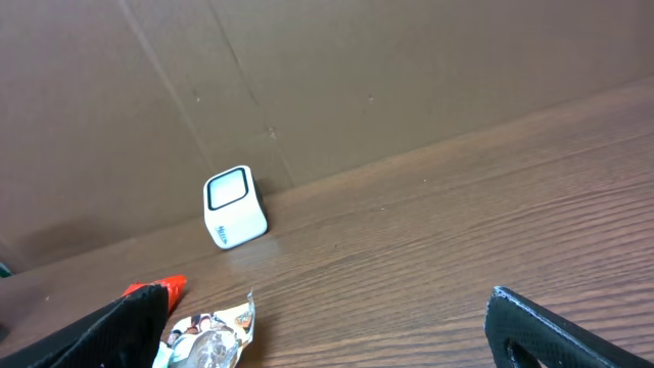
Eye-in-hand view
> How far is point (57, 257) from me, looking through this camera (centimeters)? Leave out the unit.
82.8
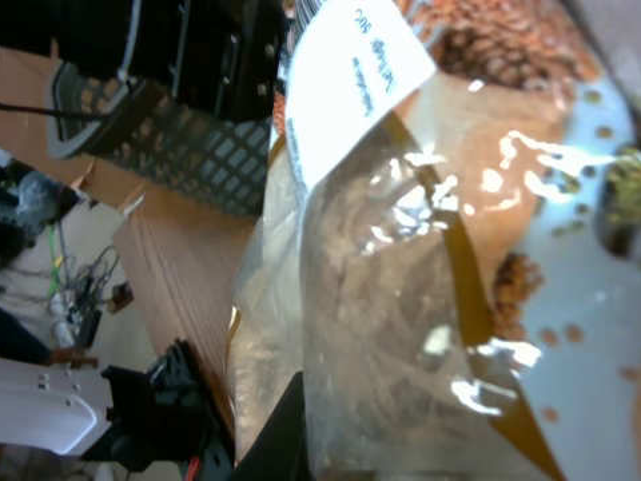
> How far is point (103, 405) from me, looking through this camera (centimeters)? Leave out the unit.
45.4
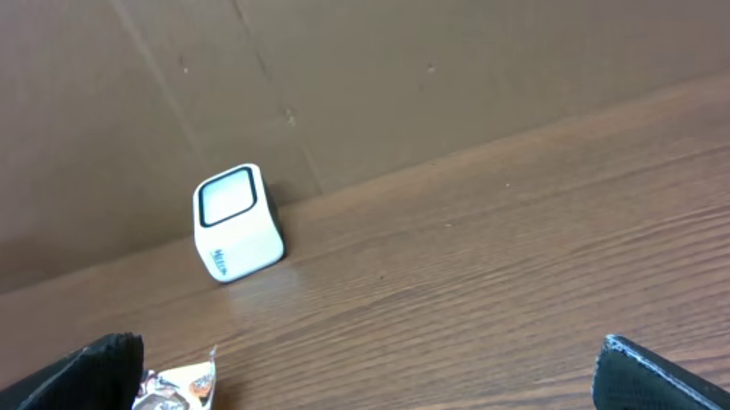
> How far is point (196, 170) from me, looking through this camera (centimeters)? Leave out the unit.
66.9
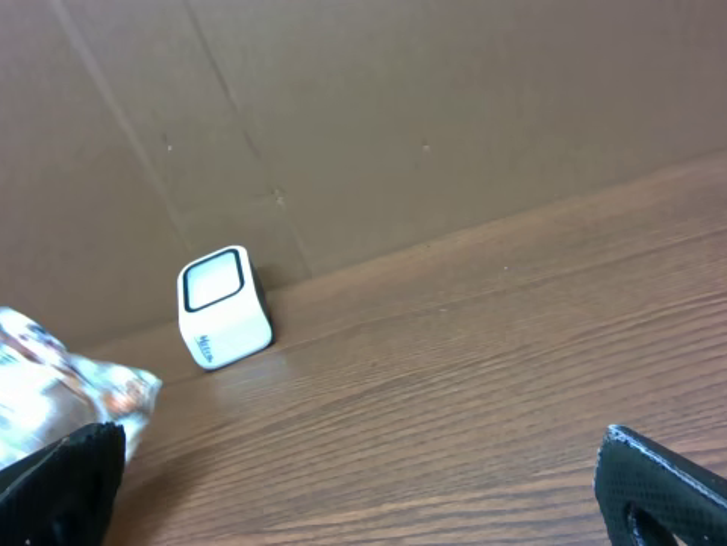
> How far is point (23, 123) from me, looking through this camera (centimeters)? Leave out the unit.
60.0
